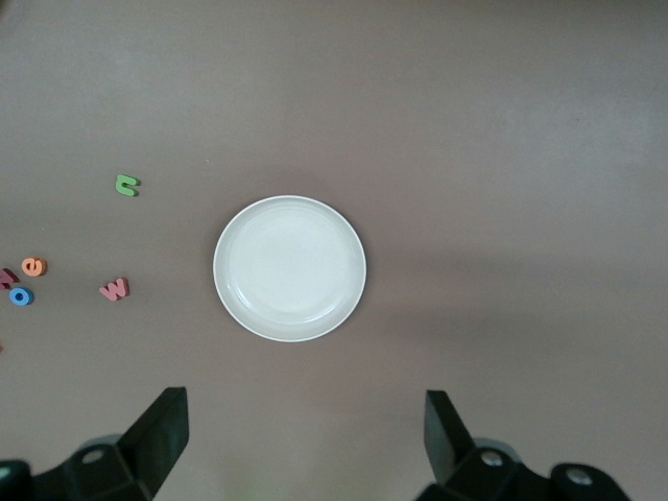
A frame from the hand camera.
distance camera the point at <246, 474>
(in millimetres) Number only.
622
Taking 400 mm as the threshold, is the point at <426, 365> beyond it from the camera? (yes/no)
Yes
The point at <523, 153> is how far from the camera, in millimetres? Number only.
523
